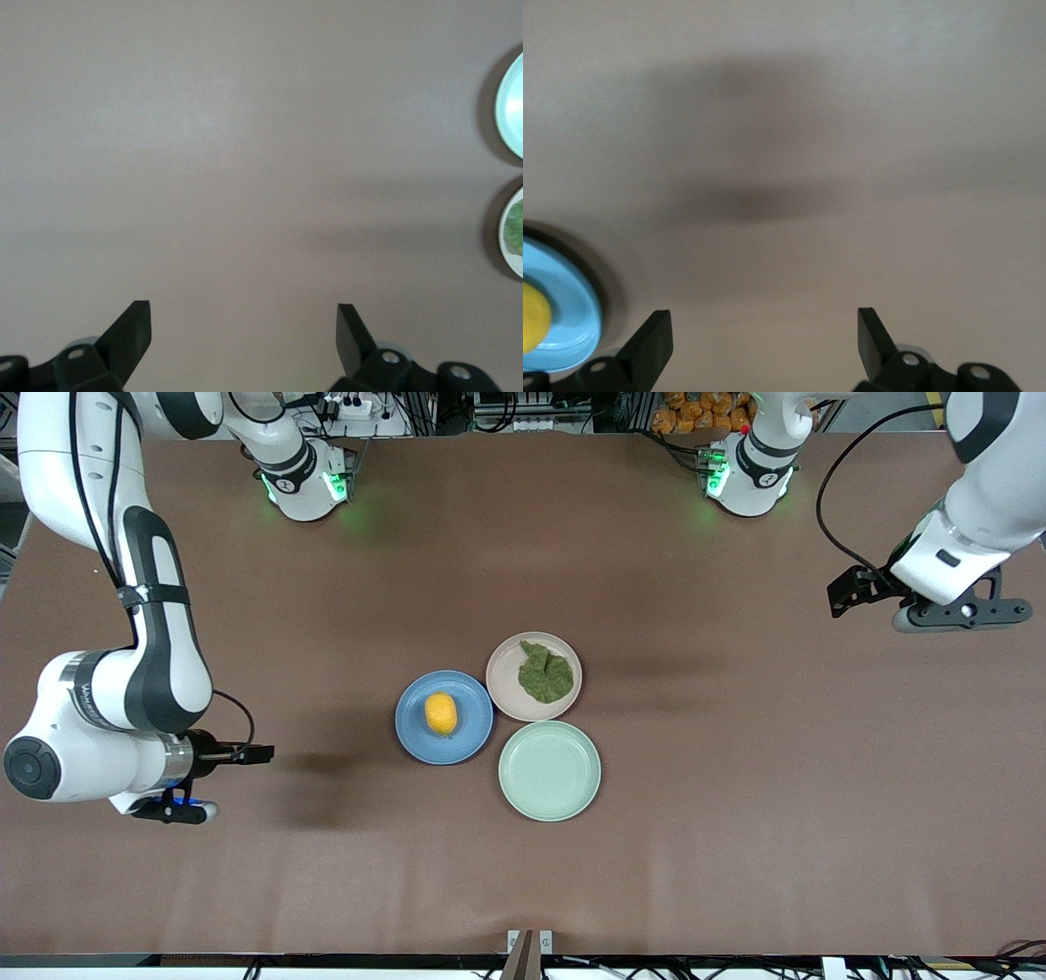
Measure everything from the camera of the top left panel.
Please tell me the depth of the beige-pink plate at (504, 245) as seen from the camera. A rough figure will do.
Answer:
The beige-pink plate at (504, 245) sits about 508 mm away.
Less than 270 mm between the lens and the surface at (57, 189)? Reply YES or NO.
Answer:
NO
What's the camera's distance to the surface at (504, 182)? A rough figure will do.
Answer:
Somewhere near 511 mm.
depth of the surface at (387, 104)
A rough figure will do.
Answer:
It's about 503 mm away.
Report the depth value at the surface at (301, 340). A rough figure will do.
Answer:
Maybe 583 mm.
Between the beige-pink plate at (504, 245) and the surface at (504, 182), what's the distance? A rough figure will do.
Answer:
Looks like 102 mm.
